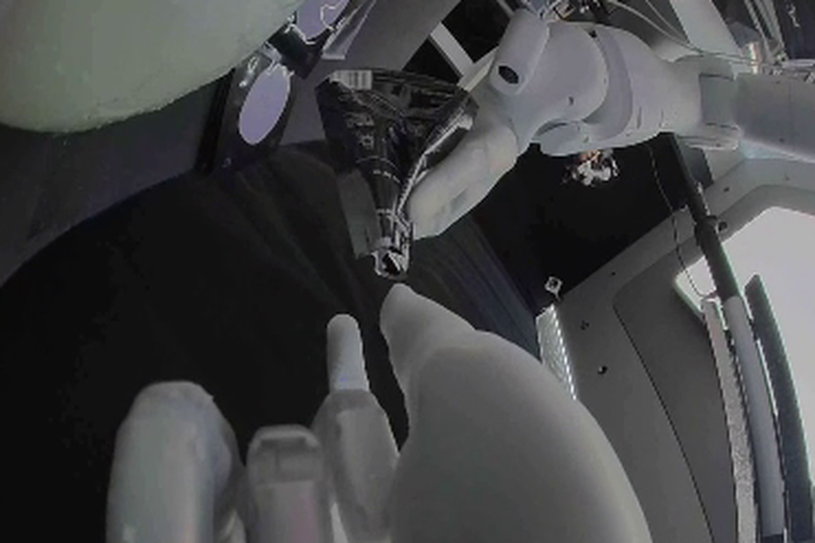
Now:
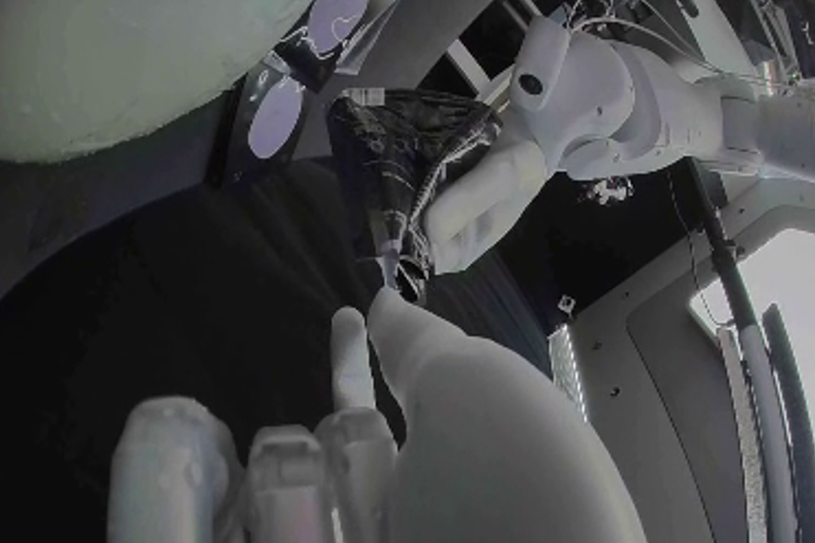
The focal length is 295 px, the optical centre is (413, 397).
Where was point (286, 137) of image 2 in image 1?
[274, 122]
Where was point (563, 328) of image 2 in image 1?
[550, 308]
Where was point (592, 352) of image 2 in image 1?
[579, 332]
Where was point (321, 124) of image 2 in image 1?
[310, 108]
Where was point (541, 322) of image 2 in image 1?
[528, 302]
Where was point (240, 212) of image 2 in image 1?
[226, 202]
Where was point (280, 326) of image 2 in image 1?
[269, 313]
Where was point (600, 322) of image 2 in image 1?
[587, 302]
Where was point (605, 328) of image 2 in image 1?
[592, 308]
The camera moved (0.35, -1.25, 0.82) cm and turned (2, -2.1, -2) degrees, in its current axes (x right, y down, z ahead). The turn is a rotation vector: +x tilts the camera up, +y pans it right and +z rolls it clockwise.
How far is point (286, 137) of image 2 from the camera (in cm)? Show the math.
Same point in image 1: (274, 122)
Lens distortion: too large to triangulate
Estimated depth ≈ 29.1 cm
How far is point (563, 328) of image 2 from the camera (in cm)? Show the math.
Same point in image 1: (550, 308)
Lens distortion: too large to triangulate
Estimated depth ≈ 271.4 cm
